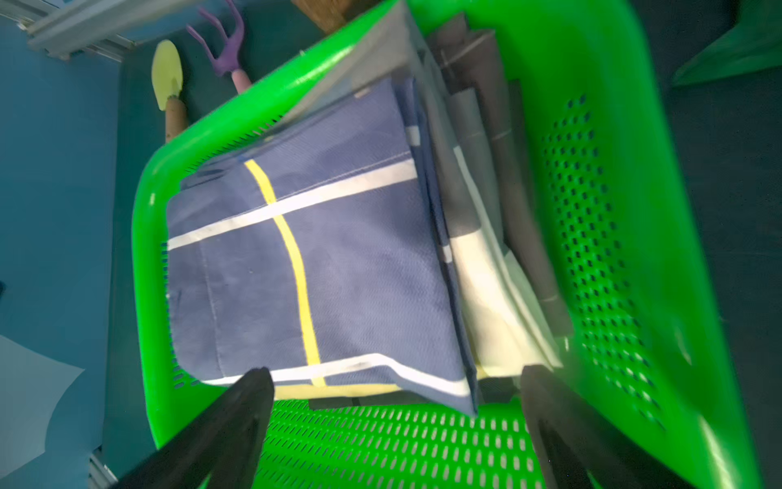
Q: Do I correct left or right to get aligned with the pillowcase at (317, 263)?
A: Left.
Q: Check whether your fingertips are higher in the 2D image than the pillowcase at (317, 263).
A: No.
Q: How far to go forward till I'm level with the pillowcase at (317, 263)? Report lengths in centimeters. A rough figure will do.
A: 8 cm.
